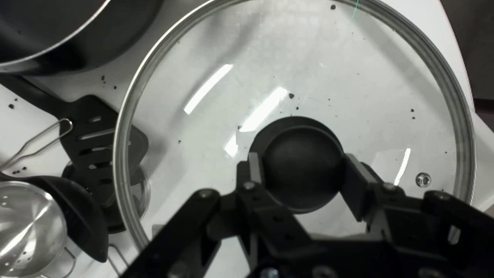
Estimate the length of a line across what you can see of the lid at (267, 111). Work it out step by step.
Real span ≈ 24.4 cm
Edge pixels: (116, 134), (458, 84)
Span in the image = √((458 - 116)² + (134 - 84)²) = 346 px
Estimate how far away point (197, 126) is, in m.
0.307
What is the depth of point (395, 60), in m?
0.291
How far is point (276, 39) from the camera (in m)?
0.296
